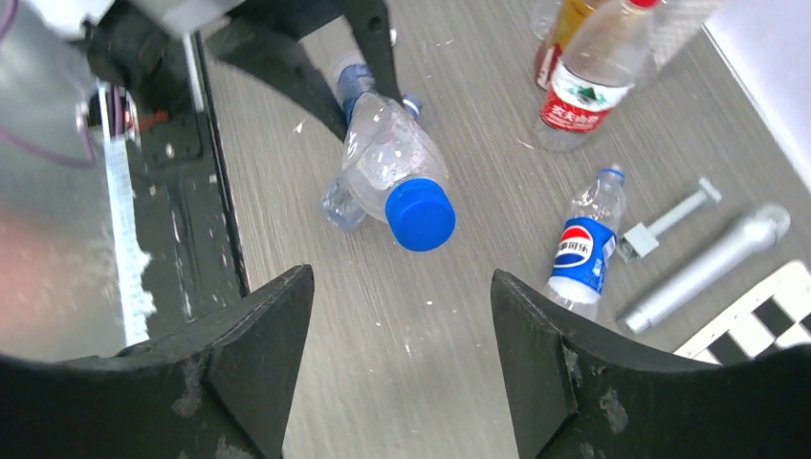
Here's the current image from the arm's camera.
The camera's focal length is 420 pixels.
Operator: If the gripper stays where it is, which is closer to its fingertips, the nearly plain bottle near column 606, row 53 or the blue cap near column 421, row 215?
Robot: blue cap
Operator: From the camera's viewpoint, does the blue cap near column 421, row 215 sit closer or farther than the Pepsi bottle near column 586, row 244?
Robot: closer
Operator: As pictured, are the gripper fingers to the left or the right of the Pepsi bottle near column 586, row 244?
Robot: left
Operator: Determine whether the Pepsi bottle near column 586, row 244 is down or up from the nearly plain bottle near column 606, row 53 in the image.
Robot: down
